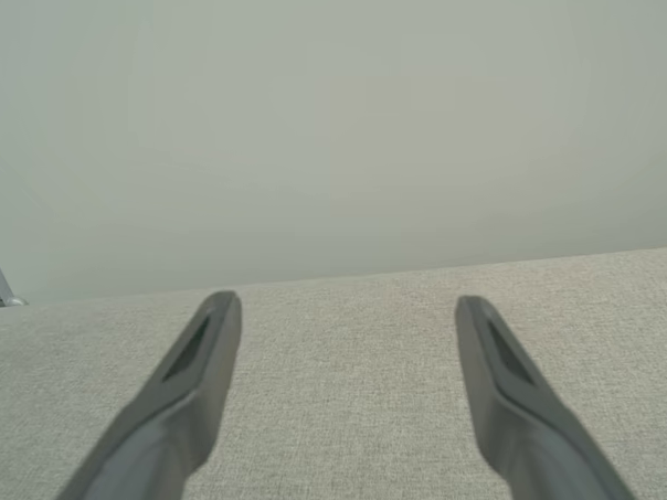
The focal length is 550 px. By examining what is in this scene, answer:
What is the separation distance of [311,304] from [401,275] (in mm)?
92

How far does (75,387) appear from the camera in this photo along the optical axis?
15.01 inches

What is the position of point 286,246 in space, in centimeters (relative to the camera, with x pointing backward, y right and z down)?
(-72.5, -6.2, -0.4)

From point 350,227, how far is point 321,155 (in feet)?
0.329

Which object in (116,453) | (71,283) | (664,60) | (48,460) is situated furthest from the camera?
(71,283)

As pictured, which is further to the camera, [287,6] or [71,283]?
[71,283]

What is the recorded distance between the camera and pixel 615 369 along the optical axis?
0.312m

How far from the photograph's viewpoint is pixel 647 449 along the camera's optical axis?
25.8cm

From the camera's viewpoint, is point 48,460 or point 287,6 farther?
point 287,6

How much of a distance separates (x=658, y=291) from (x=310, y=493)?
0.283m

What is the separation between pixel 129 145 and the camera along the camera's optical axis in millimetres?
702

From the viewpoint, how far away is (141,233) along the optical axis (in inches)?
30.09

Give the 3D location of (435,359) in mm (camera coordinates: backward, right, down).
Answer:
(-347, 65, 70)

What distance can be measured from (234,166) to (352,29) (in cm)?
22.0

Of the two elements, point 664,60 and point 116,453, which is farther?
point 664,60

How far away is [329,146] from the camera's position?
0.650 meters

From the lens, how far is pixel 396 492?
260 mm

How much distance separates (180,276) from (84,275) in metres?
0.163

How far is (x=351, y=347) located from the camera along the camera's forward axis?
1.229 ft

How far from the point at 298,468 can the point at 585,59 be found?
0.495m

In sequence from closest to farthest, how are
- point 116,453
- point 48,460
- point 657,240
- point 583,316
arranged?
point 116,453 < point 48,460 < point 583,316 < point 657,240

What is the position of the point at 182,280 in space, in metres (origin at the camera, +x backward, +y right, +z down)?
(-0.787, -0.219, 0.045)

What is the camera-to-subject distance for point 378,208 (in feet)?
2.213
